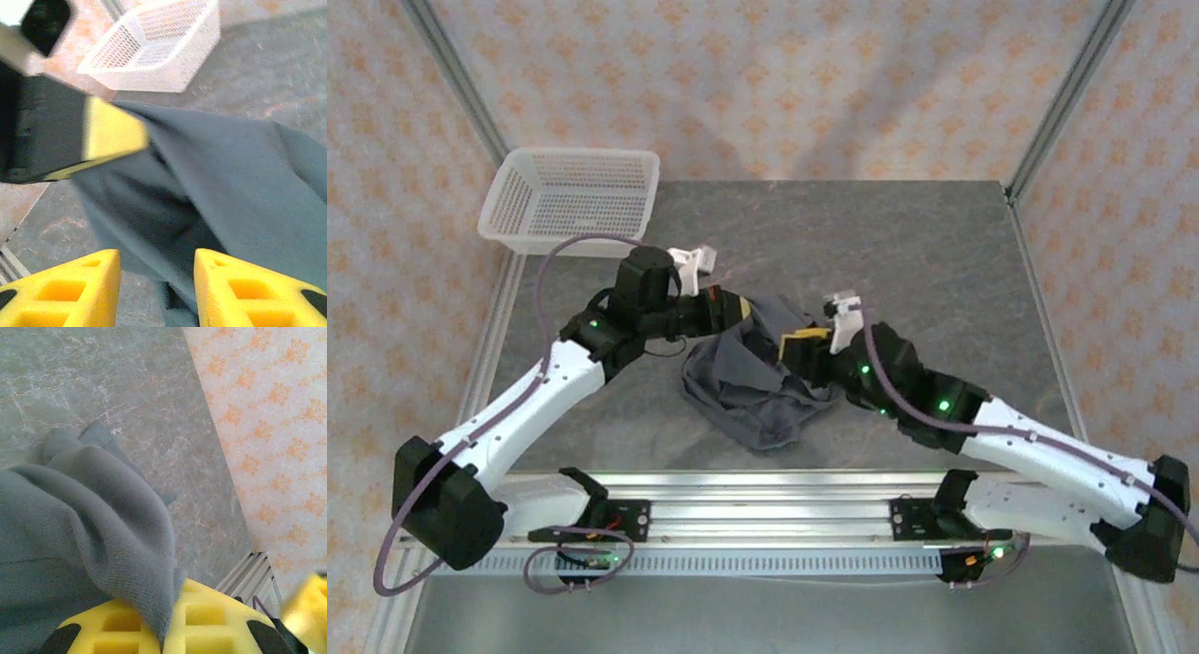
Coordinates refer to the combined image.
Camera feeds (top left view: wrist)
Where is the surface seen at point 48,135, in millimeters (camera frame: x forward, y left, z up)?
(140, 62, 15)

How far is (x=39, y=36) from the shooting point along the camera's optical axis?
0.174 m

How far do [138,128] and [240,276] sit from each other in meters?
0.109

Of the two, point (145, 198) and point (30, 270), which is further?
point (30, 270)

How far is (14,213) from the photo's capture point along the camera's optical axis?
678mm

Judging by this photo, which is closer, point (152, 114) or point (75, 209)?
point (152, 114)

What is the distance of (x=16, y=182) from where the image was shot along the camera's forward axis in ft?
0.483

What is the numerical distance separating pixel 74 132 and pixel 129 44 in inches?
29.00

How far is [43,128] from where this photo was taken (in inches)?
5.53

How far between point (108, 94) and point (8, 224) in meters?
0.424

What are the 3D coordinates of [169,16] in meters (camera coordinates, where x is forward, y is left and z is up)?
(0.686, -0.015, 0.382)

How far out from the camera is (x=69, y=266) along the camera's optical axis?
7.6 centimetres

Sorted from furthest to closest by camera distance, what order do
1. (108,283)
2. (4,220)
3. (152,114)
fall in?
1. (4,220)
2. (152,114)
3. (108,283)

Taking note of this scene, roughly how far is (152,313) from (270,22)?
559 mm

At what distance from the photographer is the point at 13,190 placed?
26.31 inches

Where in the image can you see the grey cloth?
[243, 177]

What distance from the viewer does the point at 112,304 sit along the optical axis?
0.079m

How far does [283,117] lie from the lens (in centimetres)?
39.7
